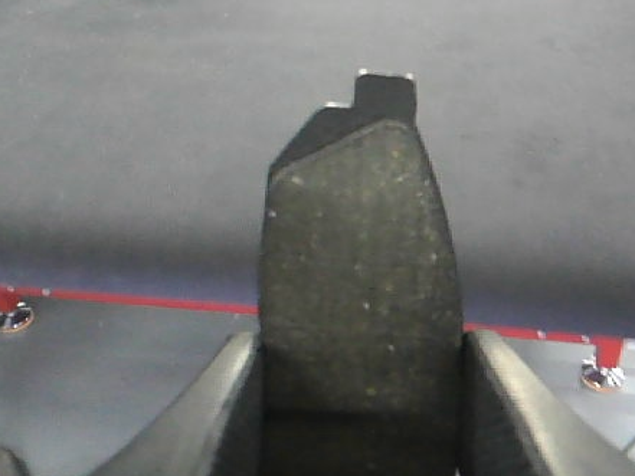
Question: Which sits in front relative to the camera, point (x=606, y=376) or point (x=160, y=194)? Reply in plain English.
Answer: Point (x=160, y=194) is closer to the camera.

Question: Which sits in front relative to the camera, point (x=33, y=79) or point (x=347, y=296)? Reply in plain English.
Answer: Point (x=347, y=296) is closer to the camera.

Question: Which sits in front relative to the camera, point (x=471, y=223) or point (x=343, y=150)? Reply in plain English.
Answer: Point (x=343, y=150) is closer to the camera.

Question: Point (x=287, y=42) — depth? Reply in plain English.
Answer: 0.855 metres, roughly.

Question: Give an estimate of the distance between point (x=606, y=376) and point (x=33, y=79). Reply in plain English.
Answer: I get 1.182 metres.

Question: How far is point (x=347, y=296) located from point (x=471, y=223)? Reply in plain English.
Answer: Straight line: 0.447 metres.

Question: How far is point (x=160, y=194) from point (x=343, y=150)? Reply in plain English.
Answer: ~0.515 metres

